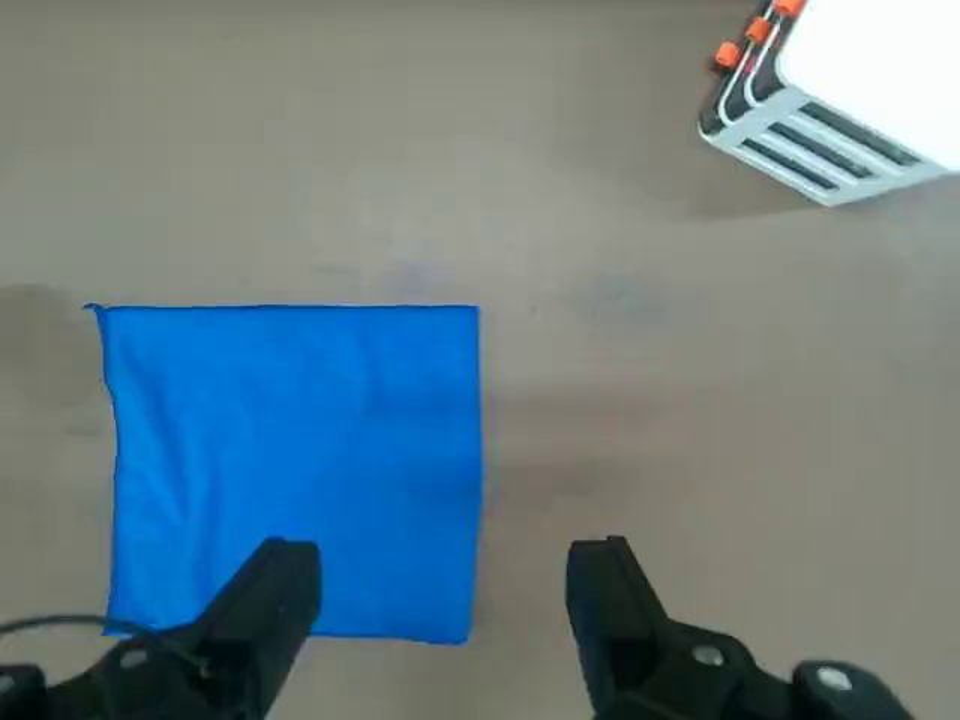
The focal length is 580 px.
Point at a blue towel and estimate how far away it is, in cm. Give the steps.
Position in the image: (321, 426)
Endpoints: (116, 474), (482, 474)
Apparent span = 482 - 116 = 366 px
True span ≈ 37.4 cm
Depth = focal length × true span / apparent span = 580 × 37.4 / 366 = 59.3 cm
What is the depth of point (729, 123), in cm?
51.9
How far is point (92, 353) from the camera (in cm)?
58.1
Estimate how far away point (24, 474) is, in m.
0.592
